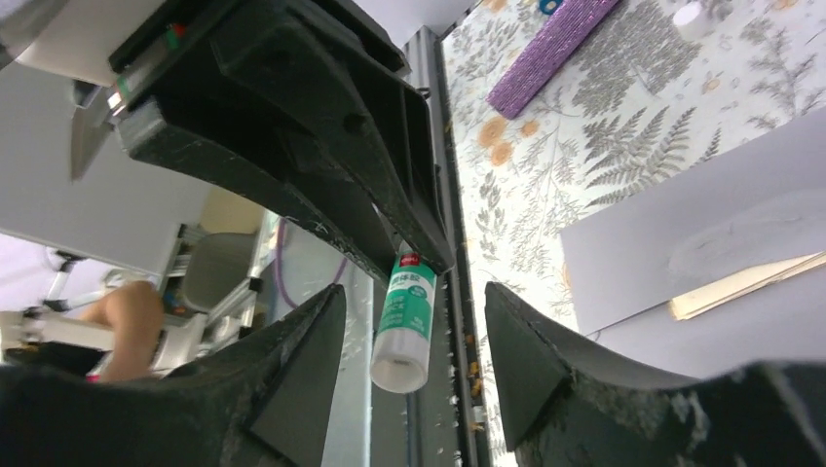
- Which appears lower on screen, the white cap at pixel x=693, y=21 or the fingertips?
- the fingertips
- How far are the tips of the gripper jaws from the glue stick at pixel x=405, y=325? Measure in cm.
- about 1.3 centimeters
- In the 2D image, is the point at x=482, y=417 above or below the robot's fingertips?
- below
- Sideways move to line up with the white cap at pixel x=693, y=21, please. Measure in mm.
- 221 millimeters right
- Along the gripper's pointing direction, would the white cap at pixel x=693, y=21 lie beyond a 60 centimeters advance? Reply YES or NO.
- NO
